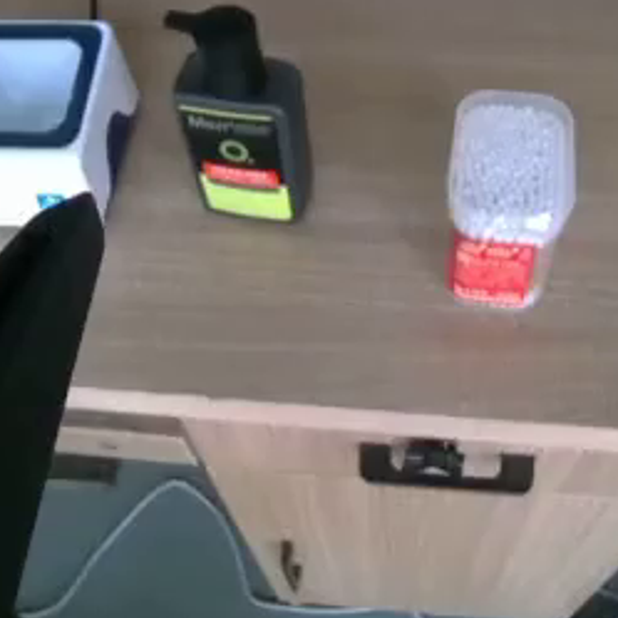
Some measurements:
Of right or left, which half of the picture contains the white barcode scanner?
left
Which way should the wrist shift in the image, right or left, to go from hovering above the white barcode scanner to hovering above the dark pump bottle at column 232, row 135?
right
